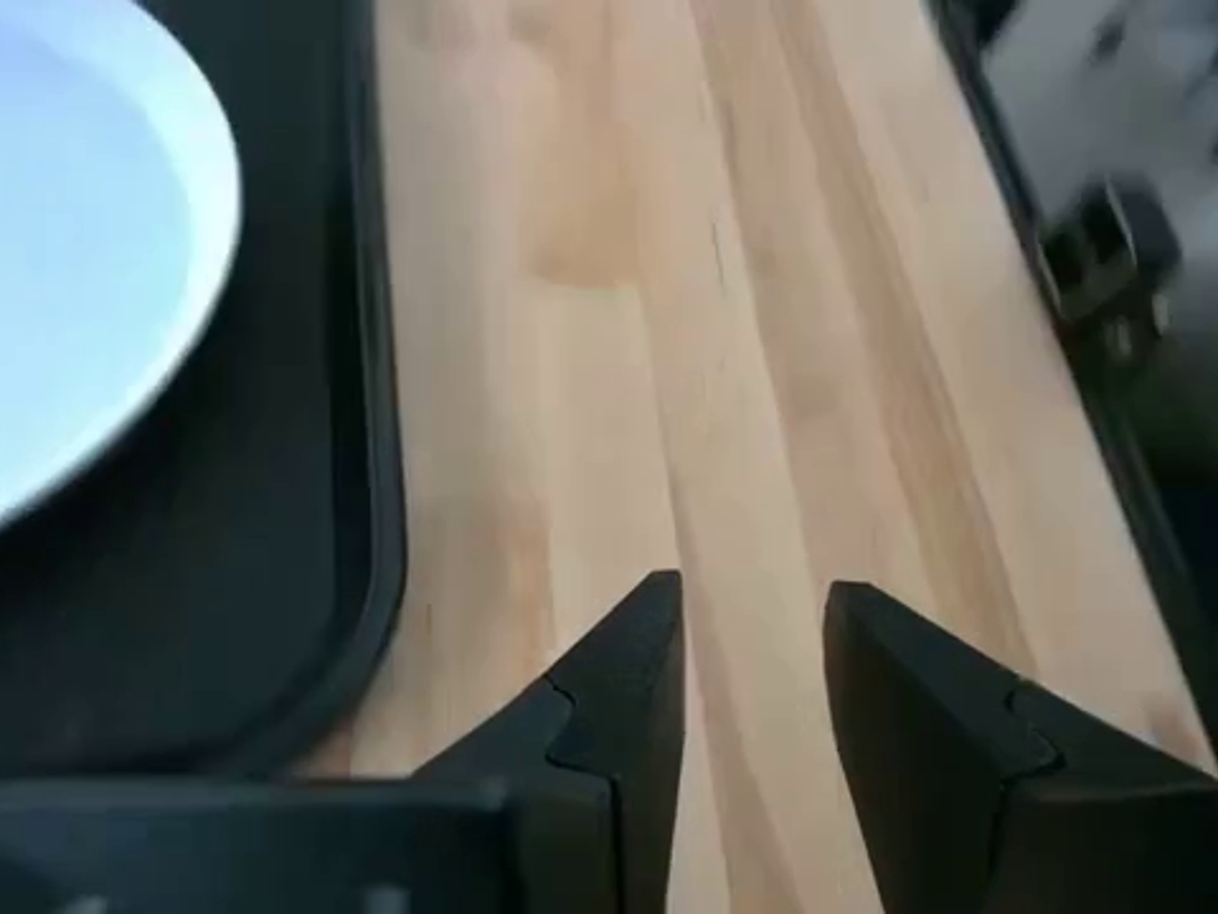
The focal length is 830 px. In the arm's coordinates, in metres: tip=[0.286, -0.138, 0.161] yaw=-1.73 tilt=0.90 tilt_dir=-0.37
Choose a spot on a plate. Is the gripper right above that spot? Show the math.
Plate: pixel (52, 166)
Spot straight below the gripper: (578, 788)
Offset right in the image: about -0.196 m
Offset up in the image: about 0.187 m
Image right, in the arm's axes = (cos(yaw), sin(yaw)) = (cos(-1.73), sin(-1.73)) = (-0.159, -0.987)
Image up, in the arm's axes = (-sin(yaw), cos(yaw)) = (0.987, -0.159)
Move = offset right * image right + offset up * image up = -0.196 * (-0.159, -0.987) + 0.187 * (0.987, -0.159) = (0.216, 0.164) m
Goal = tip + move = (0.286, -0.138) + (0.216, 0.164) = (0.502, 0.026) m
Distance to move = sqrt(0.216^2 + 0.164^2) = 0.271 m
Lined up (within 0.02 m)? 0.271 >= 0.02, so no
